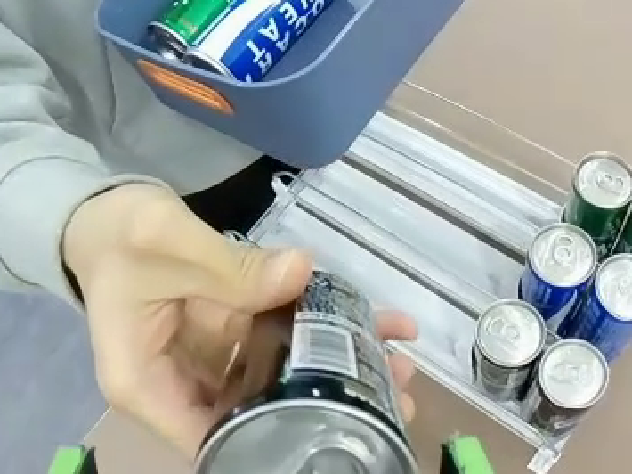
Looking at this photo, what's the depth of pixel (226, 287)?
Estimated at 24.2 cm.
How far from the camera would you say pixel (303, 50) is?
Its depth is about 46.0 cm.
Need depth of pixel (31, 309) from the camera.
Approximately 175.8 cm.
